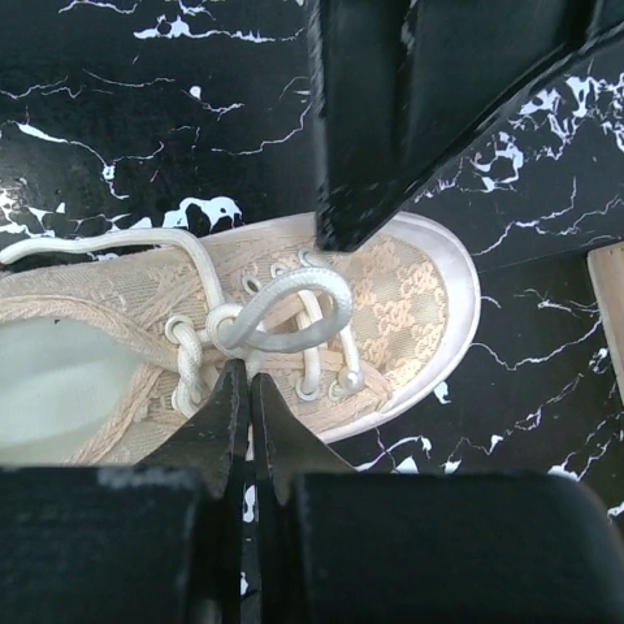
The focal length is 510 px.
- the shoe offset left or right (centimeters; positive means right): -5.6
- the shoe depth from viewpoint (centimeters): 16.0
